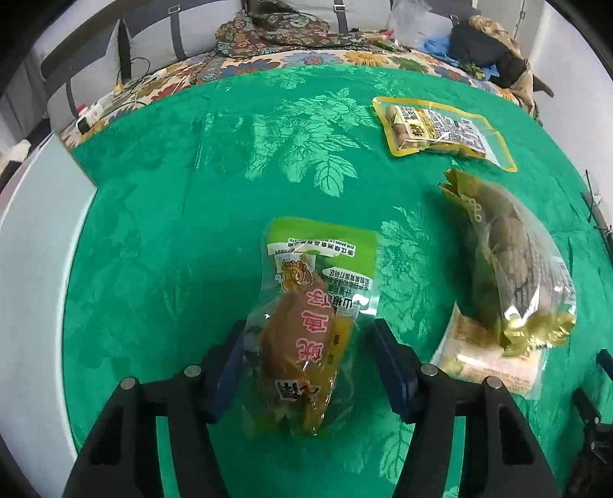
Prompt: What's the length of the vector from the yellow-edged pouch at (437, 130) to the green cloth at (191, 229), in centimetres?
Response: Around 22.1 cm, point to point.

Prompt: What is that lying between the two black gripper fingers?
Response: It is a clear and green plastic packet with a brown food item inside.

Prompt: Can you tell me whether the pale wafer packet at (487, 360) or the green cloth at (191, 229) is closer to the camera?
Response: The closer one is the pale wafer packet.

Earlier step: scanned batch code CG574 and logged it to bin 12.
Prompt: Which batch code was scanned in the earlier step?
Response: Batch code CG574

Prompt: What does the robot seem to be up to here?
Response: It seems to be picking up a packaged snack from the table.

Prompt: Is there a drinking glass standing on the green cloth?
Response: No, there is no drinking glass on the cloth.

